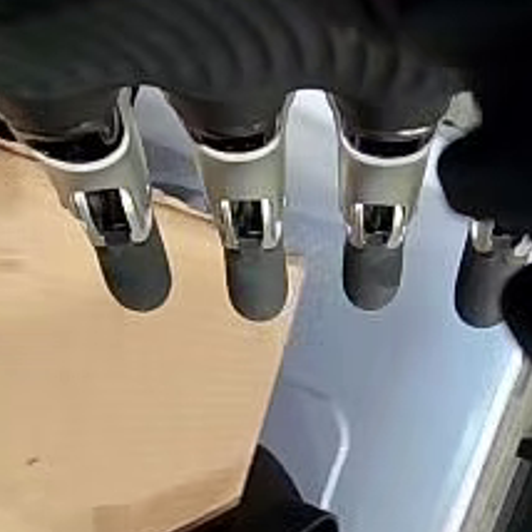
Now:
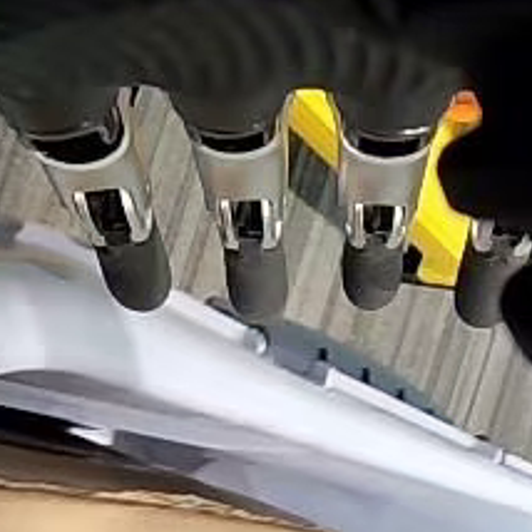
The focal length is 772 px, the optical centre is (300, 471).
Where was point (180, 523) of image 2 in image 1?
hidden
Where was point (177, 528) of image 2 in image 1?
hidden
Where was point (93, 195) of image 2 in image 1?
on the gripper
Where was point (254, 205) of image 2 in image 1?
on the gripper
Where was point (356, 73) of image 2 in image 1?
on the gripper
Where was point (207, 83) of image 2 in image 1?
on the gripper
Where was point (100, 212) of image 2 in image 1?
on the gripper
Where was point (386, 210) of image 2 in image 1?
on the gripper
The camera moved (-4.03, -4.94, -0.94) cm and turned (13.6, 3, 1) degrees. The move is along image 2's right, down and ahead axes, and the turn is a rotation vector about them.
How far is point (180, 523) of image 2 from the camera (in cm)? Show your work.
Match in image 1: hidden, so can't triangulate
Depth by eye: about 29.1 cm
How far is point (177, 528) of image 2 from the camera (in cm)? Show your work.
Match in image 1: hidden, so can't triangulate
Depth by eye: about 29.0 cm
